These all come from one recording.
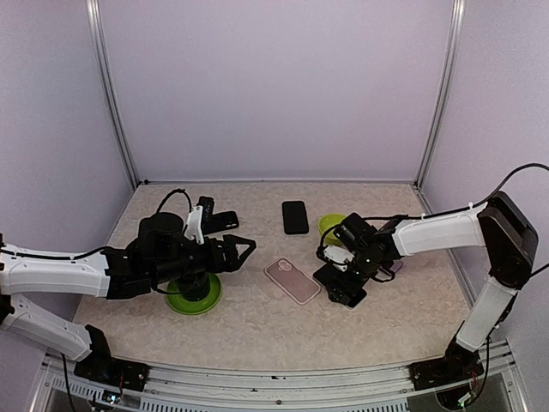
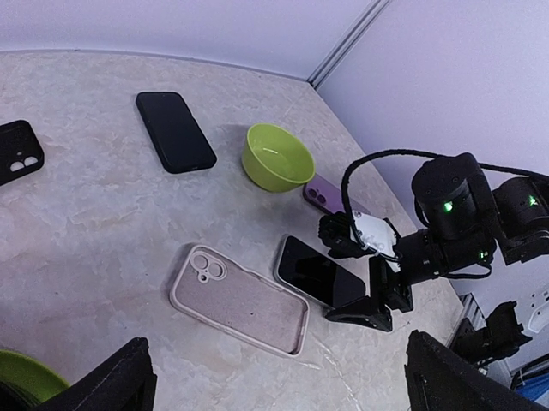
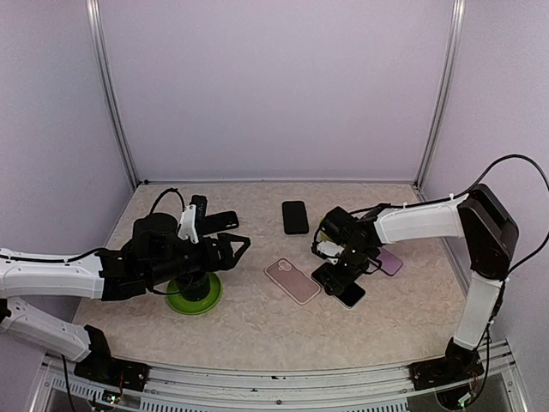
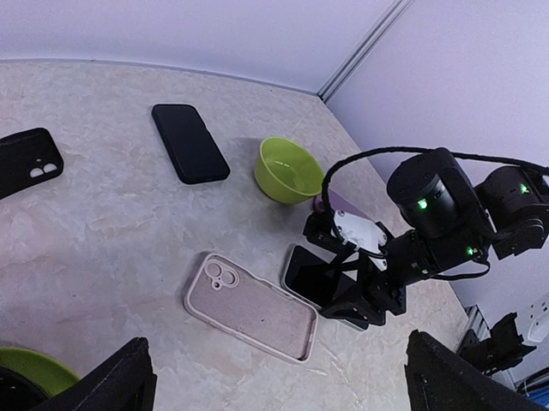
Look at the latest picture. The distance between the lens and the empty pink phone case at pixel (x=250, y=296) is 32.7 cm.
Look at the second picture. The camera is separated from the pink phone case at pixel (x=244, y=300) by 31.1 cm.
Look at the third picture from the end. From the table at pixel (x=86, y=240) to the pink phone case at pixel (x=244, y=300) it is 17.4 cm.
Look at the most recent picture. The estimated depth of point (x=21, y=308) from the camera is 18.4 cm.
